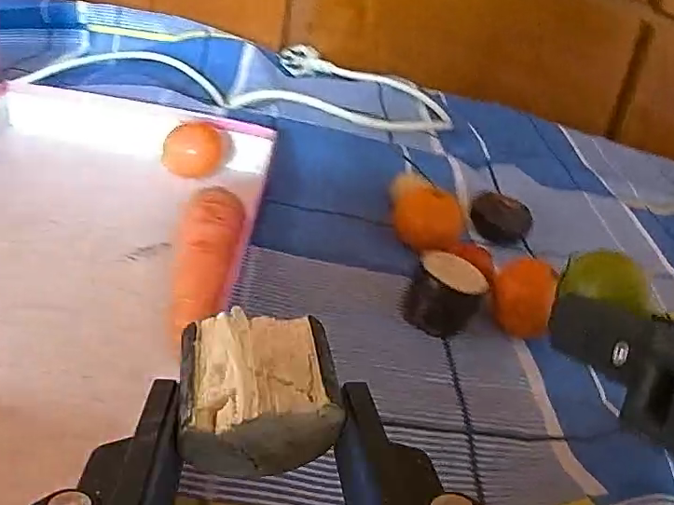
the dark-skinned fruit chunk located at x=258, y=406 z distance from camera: 9.8 centimetres
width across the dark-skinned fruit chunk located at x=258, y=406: 2.8 centimetres
